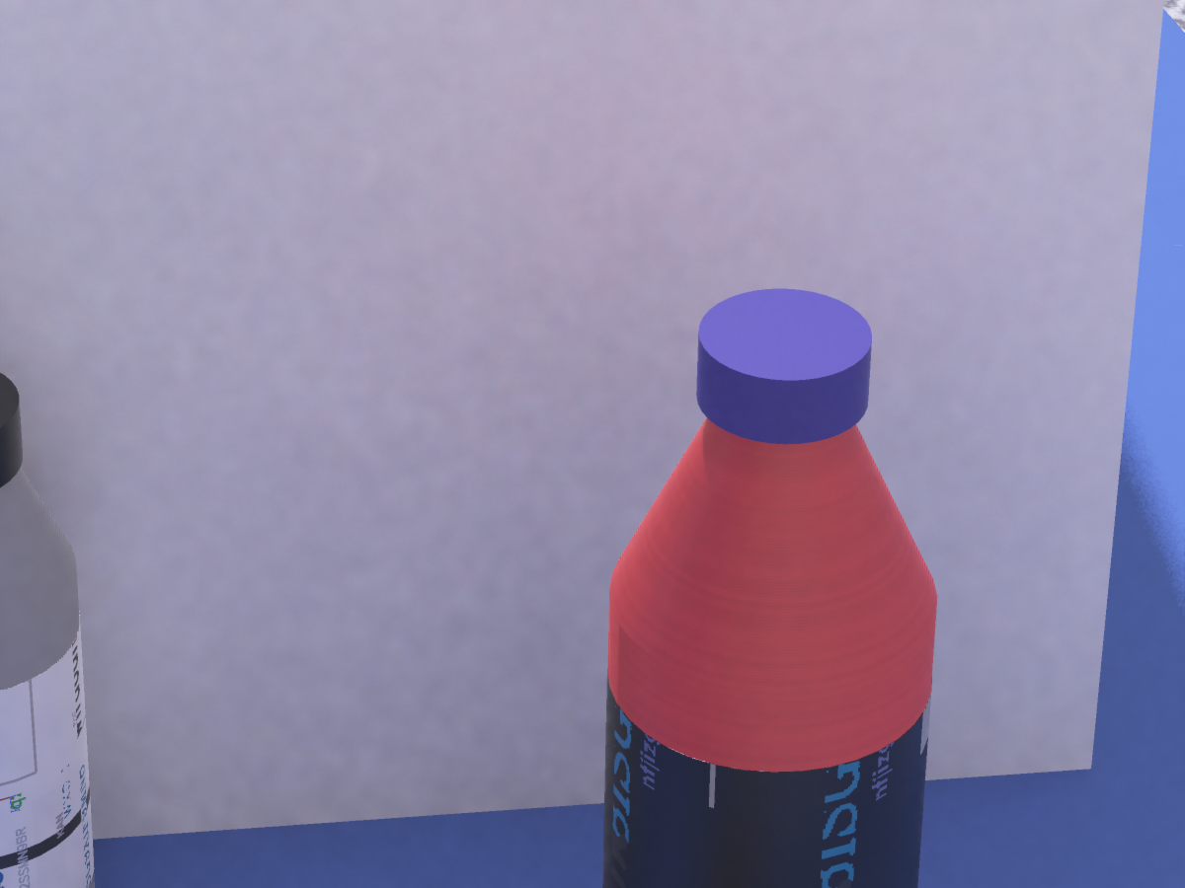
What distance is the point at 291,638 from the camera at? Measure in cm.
93.2 centimetres
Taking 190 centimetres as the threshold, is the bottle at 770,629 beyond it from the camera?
no
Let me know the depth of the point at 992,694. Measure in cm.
96.4 centimetres
